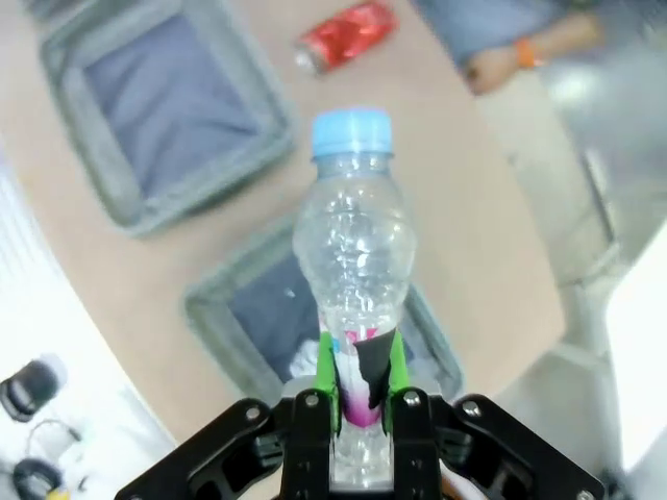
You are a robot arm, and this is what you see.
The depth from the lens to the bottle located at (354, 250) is 5.1 in.
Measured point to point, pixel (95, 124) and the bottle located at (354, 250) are 16.8 in apart.
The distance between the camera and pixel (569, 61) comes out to 58.6 in.
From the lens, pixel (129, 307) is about 16.7 in away.
